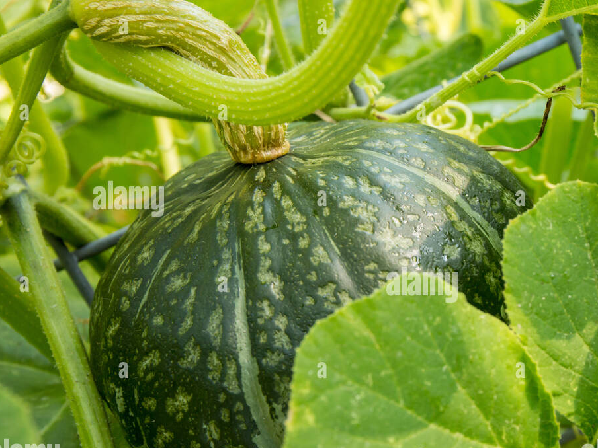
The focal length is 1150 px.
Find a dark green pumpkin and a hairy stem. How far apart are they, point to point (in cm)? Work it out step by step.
Dark green pumpkin: pixel (279, 283), depth ≈ 44.9 cm
Hairy stem: pixel (77, 385), depth ≈ 48.1 cm
Gap across the image ≈ 9.8 cm
Depth gap = 48.1 - 44.9 = 3.2 cm
Straight-line distance = √(gap across the image² + depth gap²) = √(9.8² + 3.2²) = 10.3 cm
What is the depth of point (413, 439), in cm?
38.6
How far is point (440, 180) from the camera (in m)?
0.48
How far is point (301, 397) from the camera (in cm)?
37.1
